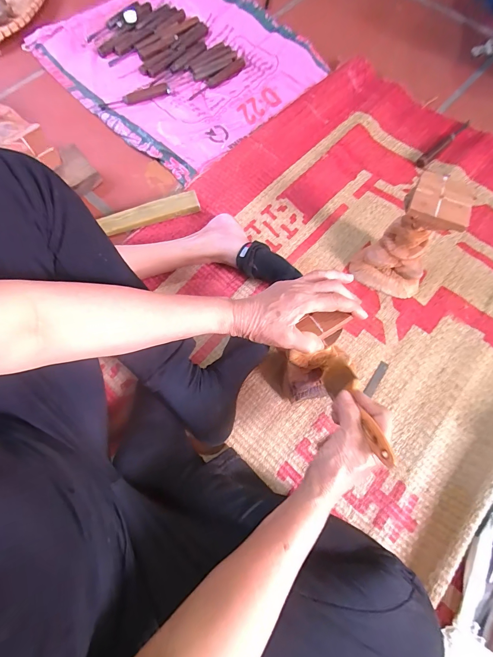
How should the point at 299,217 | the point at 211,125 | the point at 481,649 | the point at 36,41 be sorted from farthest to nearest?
the point at 36,41, the point at 211,125, the point at 299,217, the point at 481,649

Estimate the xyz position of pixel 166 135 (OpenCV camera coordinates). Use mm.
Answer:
(-171, -413, 701)

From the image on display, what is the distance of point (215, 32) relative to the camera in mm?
793

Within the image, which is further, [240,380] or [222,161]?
[222,161]

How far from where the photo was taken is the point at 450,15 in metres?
0.84

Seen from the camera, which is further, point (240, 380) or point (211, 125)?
point (211, 125)

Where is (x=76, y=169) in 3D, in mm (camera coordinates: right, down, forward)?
(-323, -301, 623)

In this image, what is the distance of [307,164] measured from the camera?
66.7 cm

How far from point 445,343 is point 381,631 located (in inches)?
16.03

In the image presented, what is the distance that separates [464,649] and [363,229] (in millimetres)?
627

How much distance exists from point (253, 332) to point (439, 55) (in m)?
0.90

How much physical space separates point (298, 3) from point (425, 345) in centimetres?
93.4

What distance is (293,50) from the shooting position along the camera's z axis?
2.464ft

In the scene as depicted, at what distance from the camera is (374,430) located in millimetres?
356

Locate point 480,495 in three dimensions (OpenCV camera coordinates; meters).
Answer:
(0.321, 0.229, 0.450)

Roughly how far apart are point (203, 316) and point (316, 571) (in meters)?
0.29

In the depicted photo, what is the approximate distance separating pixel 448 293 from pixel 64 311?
59.7 centimetres

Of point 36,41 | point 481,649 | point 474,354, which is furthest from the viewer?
point 36,41

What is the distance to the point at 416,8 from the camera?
846 mm

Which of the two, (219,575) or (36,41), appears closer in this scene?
(219,575)

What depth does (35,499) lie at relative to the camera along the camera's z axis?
254mm

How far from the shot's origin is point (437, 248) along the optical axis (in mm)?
608

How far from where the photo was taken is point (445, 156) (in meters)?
0.67
